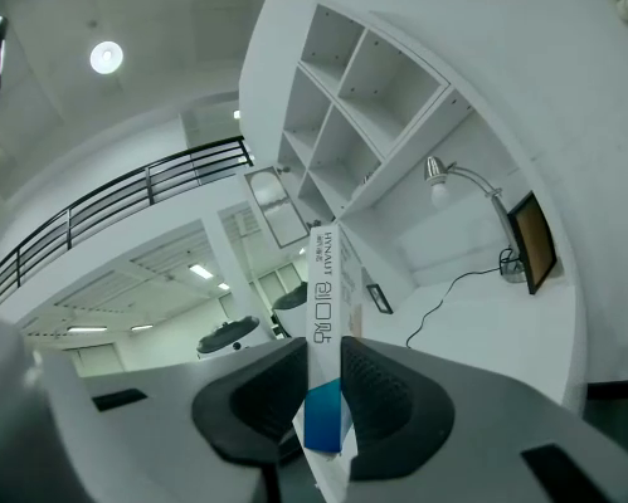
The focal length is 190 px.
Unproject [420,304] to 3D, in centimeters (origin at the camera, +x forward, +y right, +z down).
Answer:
(68.5, 42.9, 22.0)

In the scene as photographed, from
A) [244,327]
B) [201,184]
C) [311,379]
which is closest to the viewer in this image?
[311,379]

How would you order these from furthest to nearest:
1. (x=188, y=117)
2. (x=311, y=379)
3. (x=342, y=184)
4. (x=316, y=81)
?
(x=188, y=117) > (x=342, y=184) > (x=316, y=81) > (x=311, y=379)

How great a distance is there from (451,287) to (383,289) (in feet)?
0.989

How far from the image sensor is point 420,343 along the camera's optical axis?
0.446 metres

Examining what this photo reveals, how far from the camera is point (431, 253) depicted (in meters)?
0.783

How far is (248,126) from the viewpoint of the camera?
2.211 meters

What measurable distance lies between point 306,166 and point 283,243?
44.6 centimetres

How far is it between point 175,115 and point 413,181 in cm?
435.6

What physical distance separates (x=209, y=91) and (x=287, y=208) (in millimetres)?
3644

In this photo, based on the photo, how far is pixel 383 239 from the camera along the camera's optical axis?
925 millimetres

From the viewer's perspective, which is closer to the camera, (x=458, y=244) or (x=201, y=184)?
(x=458, y=244)

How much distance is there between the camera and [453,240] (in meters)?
0.655

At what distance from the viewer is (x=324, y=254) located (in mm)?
117

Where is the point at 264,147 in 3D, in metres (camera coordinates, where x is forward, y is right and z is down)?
(2.025, -0.588, -1.215)

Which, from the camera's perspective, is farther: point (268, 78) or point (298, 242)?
point (268, 78)

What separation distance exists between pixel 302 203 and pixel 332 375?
1154 mm

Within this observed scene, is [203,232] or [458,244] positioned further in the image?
[203,232]

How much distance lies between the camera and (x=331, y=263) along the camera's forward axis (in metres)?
0.114

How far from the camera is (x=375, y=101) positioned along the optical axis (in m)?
0.603

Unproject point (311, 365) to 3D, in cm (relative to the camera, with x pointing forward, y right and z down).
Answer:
(10.3, -0.2, 6.7)

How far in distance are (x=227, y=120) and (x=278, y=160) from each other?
4.130 m

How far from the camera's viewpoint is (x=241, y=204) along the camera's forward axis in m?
2.322
